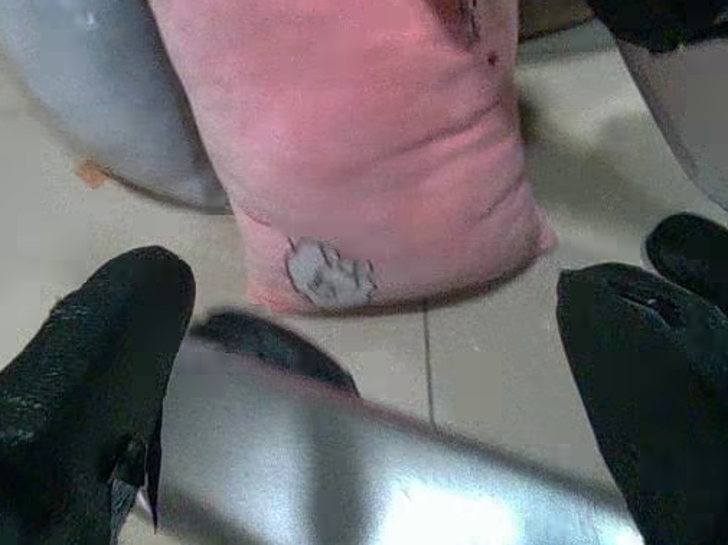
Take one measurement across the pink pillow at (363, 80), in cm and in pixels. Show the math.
Real span: about 23.5 cm
Edge pixels: (191, 106), (513, 58)
Span in pixels = sqrt((513 - 191)^2 + (106 - 58)^2) = 326 px
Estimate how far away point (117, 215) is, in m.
0.639
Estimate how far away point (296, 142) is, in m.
0.413
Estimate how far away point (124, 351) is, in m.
0.070
